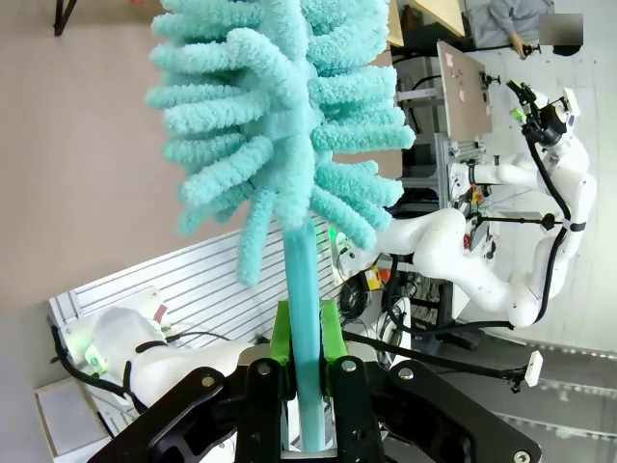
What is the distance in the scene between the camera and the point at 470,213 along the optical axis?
231.8 centimetres

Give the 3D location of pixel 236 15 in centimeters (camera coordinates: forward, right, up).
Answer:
(7.7, -1.9, 5.7)

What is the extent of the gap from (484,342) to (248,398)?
4.230m

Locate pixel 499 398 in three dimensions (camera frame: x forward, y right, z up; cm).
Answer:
(275.0, 180.7, -154.7)

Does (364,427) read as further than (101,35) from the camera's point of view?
No

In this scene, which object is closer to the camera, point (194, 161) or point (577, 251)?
point (194, 161)

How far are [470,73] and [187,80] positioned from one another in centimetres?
259.2

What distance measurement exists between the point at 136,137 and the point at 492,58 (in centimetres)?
351.4

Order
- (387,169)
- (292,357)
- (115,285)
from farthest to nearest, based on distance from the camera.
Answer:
1. (387,169)
2. (115,285)
3. (292,357)

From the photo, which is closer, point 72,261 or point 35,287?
point 35,287

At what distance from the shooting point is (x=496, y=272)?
3457 millimetres

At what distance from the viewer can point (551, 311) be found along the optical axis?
3.131 metres

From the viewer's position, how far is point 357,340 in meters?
0.751

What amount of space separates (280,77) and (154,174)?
0.542m

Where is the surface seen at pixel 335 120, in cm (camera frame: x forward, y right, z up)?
(9.4, 0.7, 3.2)

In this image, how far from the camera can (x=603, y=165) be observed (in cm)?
238.5

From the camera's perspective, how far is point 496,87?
2.871m

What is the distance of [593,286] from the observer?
2734 millimetres

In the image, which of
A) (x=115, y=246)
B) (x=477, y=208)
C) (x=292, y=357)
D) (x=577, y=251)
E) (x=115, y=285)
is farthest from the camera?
(x=577, y=251)

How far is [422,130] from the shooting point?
3.160 meters

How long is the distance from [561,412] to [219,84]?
3.606m

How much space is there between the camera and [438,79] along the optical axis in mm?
3169

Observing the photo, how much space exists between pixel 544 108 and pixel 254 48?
850 millimetres
